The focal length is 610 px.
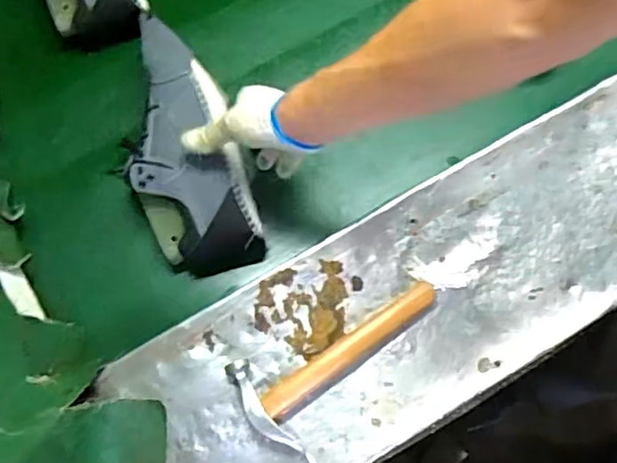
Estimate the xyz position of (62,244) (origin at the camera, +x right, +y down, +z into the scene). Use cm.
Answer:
(-30.6, 1.7, 75.8)

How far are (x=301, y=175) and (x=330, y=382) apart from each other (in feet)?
0.864

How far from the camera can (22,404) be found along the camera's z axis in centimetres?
53.4

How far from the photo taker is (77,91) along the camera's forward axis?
81.3 cm

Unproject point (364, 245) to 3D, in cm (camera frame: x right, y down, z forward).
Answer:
(6.2, 1.6, 68.6)

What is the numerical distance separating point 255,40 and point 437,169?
0.993ft

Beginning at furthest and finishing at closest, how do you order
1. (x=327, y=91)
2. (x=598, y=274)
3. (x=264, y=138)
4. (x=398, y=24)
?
(x=598, y=274), (x=264, y=138), (x=327, y=91), (x=398, y=24)

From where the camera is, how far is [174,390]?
2.101 feet

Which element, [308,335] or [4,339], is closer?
[4,339]

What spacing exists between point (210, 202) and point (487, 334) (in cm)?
33.6

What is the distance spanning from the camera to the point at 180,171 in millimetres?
682

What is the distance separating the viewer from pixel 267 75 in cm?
82.0

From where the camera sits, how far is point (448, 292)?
2.216 feet

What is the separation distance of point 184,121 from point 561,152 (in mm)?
436

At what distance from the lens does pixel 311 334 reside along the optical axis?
66.3 cm

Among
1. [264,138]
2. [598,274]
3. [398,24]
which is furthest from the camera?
[598,274]

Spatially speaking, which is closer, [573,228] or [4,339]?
[4,339]

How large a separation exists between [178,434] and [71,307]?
22.9cm

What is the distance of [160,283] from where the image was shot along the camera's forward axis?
2.439 feet

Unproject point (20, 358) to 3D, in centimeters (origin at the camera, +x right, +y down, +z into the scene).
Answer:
(-27.8, 12.3, 58.6)

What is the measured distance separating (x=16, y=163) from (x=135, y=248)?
0.607ft

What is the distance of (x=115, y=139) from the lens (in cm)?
76.9

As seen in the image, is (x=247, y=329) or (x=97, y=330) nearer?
(x=247, y=329)
